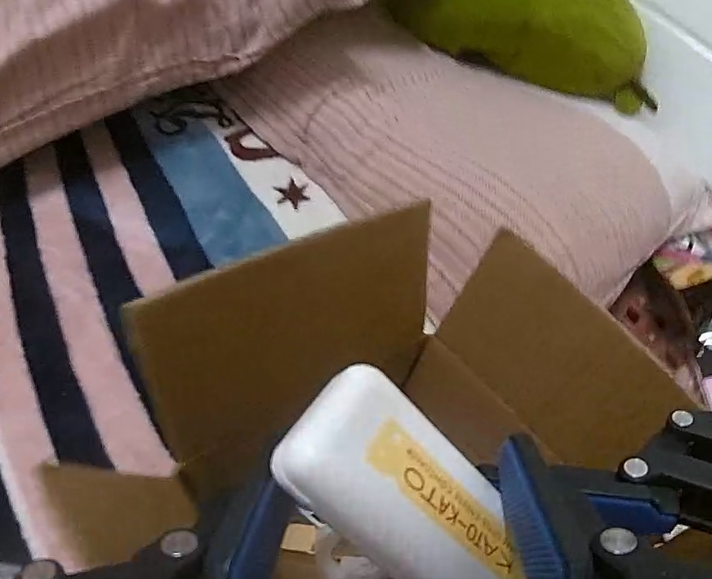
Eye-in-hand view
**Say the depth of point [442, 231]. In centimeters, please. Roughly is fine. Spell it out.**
Thirty-eight centimetres

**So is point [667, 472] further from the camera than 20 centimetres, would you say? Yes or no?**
No

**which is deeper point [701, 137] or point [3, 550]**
Point [701, 137]

